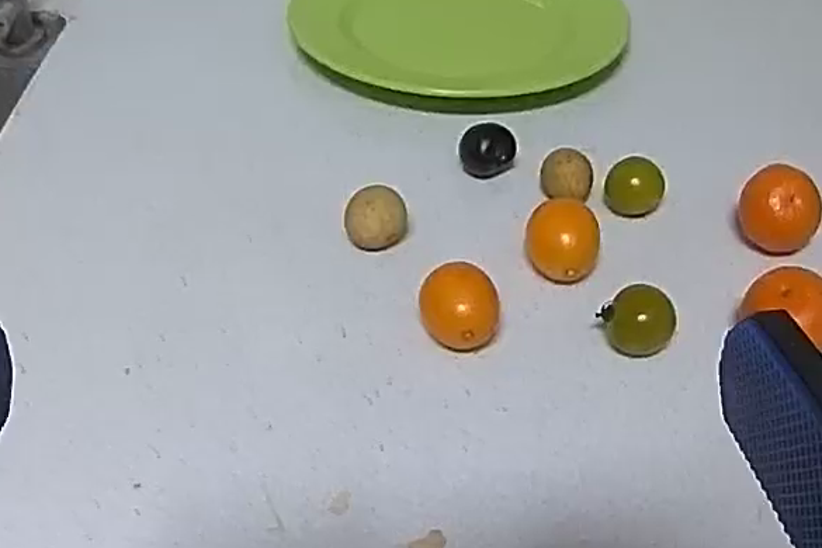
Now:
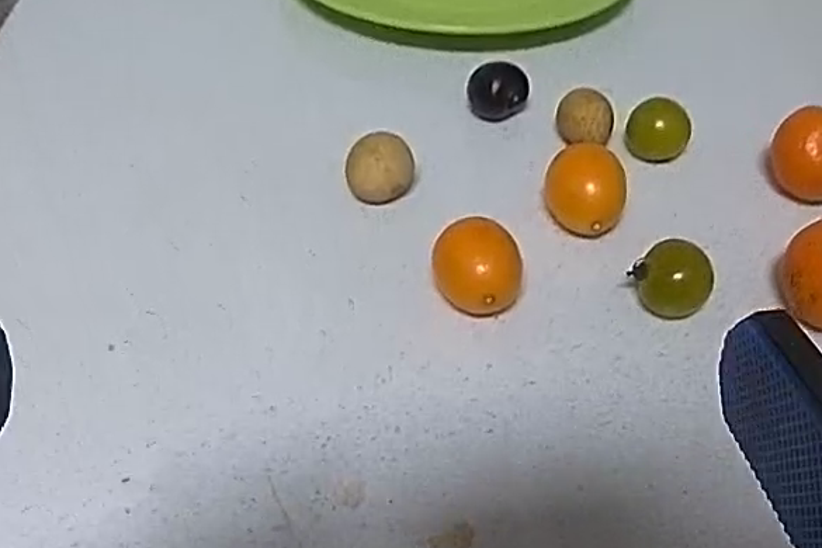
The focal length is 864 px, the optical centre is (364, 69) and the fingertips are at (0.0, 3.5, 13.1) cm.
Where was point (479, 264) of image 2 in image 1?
[460, 304]
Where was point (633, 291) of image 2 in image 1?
[601, 331]
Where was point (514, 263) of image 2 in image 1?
[493, 304]
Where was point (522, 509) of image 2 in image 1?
[491, 519]
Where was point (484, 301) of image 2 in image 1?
[464, 336]
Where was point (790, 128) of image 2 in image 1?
[756, 185]
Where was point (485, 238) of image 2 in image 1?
[466, 281]
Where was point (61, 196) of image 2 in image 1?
[82, 236]
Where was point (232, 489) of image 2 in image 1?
[231, 494]
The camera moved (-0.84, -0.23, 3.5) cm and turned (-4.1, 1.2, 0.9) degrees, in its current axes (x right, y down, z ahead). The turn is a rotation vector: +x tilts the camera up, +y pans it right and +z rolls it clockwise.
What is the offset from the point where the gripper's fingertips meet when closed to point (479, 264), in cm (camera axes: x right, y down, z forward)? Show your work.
Same point in image 1: (460, 304)
Lens distortion: small
Without the rotation = (460, 304) rotated by (4.1, -1.2, -0.9) degrees = (443, 237)
Parallax in x = 443 - 479 = -36 px
Pixels from centre = 443 - 364 = 79 px
Depth = (focal length × move right - pixels from centre × move ahead) / parallax = (864 × (-0.84) - 79 × 3.5) / (-36) = (-725.76 - 276.5) / (-36) = -1002.26 / (-36) = 27.8 cm
Right of the camera ≈ 3.8 cm
Down from the camera ≈ 6.4 cm
Offset = (right, down, depth) - fingertips = (3.8, 6.4, 27.8) - (0.0, 3.5, 13.1) = (3.8, 2.9, 14.7) cm
Between the fingers? no
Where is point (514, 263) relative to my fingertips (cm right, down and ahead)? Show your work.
Same point in image 1: (493, 304)
Lens distortion: small
Without the rotation = (493, 304) rotated by (4.1, -1.2, -0.9) degrees = (476, 236)
Parallax in x = 476 - 514 = -38 px
Pixels from centre = 476 - 364 = 112 px
Depth = (focal length × move right - pixels from centre × move ahead) / parallax = (864 × (-0.84) - 112 × 3.5) / (-38) = (-725.76 - 392) / (-38) = -1117.76 / (-38) = 29.4 cm
Right of the camera ≈ 5.3 cm
Down from the camera ≈ 6.8 cm
Offset = (right, down, depth) - fingertips = (5.3, 6.8, 29.4) - (0.0, 3.5, 13.1) = (5.3, 3.3, 16.3) cm
Between the fingers? no
